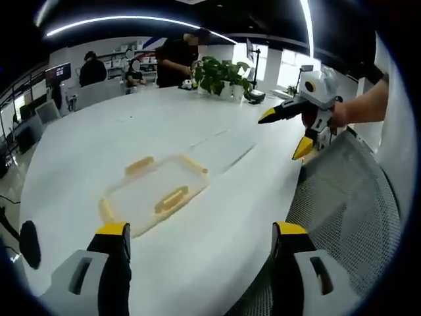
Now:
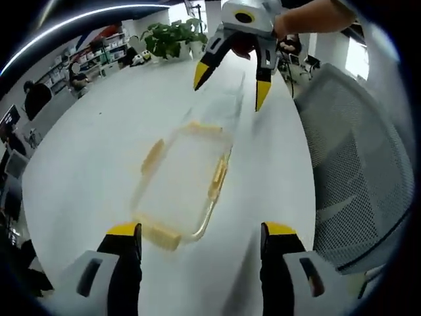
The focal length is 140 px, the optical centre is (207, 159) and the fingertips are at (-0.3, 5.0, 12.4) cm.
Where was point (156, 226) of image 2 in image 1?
[112, 213]
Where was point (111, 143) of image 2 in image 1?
[123, 143]
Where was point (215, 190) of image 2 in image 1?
[164, 211]
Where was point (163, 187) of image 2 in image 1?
[135, 191]
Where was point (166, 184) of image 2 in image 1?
[138, 190]
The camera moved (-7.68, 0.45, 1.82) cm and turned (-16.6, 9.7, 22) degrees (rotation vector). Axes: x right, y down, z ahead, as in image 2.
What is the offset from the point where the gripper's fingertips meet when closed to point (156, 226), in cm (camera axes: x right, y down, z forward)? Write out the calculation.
Match in image 1: (112, 213)
Lens distortion: too large to triangulate
Depth ≈ 15.2 cm
Right of the camera ≈ -6.5 cm
Down from the camera ≈ 8.3 cm
From the fingertips = (right, down, depth) − fingertips = (-6.5, 8.3, 15.2) − (-0.3, 5.0, 12.4) = (-6.2, 3.3, 2.8) cm
If I closed now, would that point be between the fingertips? no
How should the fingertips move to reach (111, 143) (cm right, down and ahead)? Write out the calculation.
Match in image 1: (123, 143)
Lens distortion: too large to triangulate
Depth ≈ 25.3 cm
Right of the camera ≈ -21.3 cm
Down from the camera ≈ -3.5 cm
From the fingertips = (right, down, depth) − fingertips = (-21.3, -3.5, 25.3) − (-0.3, 5.0, 12.4) = (-21.0, -8.5, 12.9) cm
If I closed now, would that point be between the fingertips? no
